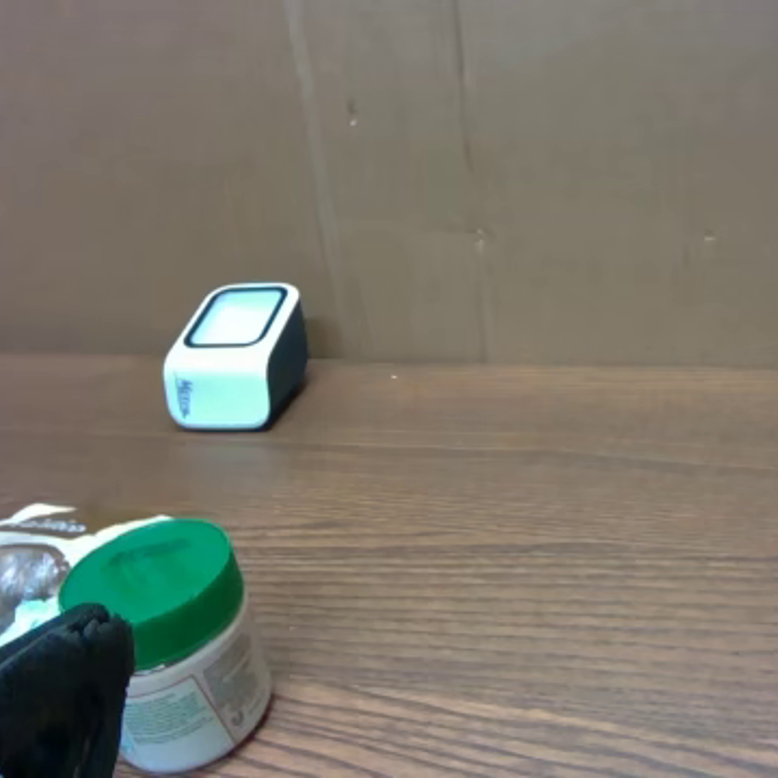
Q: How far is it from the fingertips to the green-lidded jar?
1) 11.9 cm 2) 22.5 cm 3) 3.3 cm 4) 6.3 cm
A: 2
